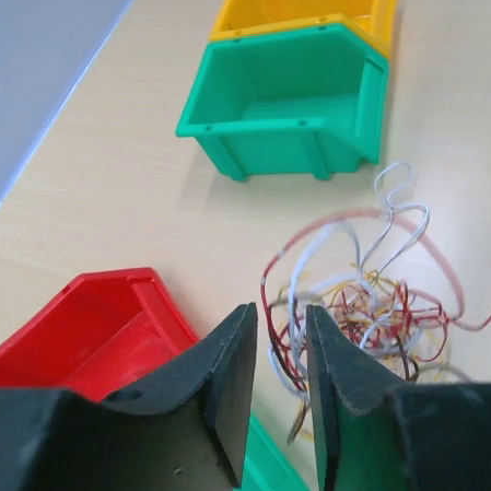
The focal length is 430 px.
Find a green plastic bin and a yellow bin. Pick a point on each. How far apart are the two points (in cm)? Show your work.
Green plastic bin: at (285, 101), depth ≈ 47.3 cm
Yellow bin: at (244, 15), depth ≈ 47.6 cm
Gap across the image ≈ 10.8 cm
Depth gap = 47.6 - 47.3 = 0.3 cm
Distance = sqrt(gap across the image^2 + depth gap^2) = sqrt(10.8^2 + 0.3^2) = 10.8 cm
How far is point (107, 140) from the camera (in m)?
0.540
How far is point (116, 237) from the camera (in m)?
0.466
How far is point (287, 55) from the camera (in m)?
0.419
